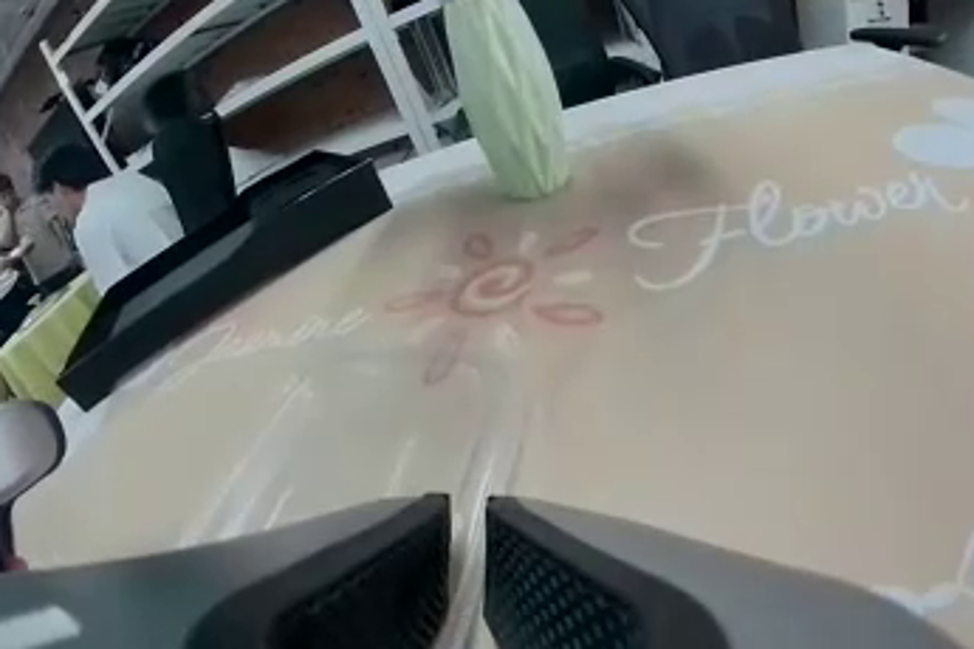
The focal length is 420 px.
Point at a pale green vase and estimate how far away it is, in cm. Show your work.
Position in the image: (506, 91)
Endpoints: (463, 107), (554, 76)
Size in pixels = √((554 - 463)² + (107 - 76)²) = 96 px
Real size ≈ 5.5 cm
Depth = focal length × real size / size in pixels = 420 × 5.5 / 96 = 24.1 cm
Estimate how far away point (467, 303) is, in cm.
20.0
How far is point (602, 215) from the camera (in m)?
0.221
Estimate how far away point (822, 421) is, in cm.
9.7
